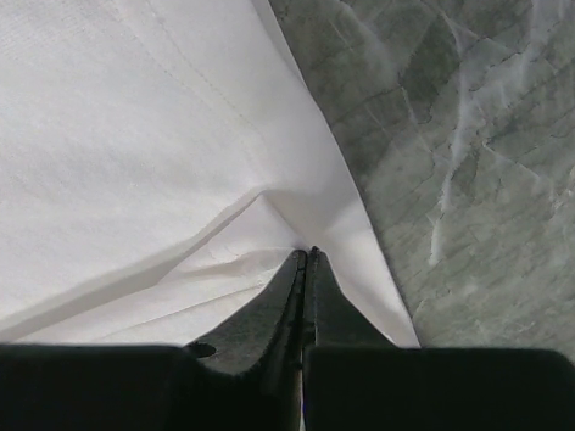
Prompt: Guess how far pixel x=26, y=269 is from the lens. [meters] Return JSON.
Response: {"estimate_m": 0.173}

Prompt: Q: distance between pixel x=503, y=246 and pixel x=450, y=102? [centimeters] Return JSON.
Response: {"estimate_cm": 7.2}

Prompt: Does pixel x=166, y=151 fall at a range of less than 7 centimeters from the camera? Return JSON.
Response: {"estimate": false}

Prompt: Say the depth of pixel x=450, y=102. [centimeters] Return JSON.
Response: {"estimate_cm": 13.1}

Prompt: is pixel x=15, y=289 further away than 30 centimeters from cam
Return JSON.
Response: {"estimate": false}

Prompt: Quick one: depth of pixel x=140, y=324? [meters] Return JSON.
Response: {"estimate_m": 0.198}

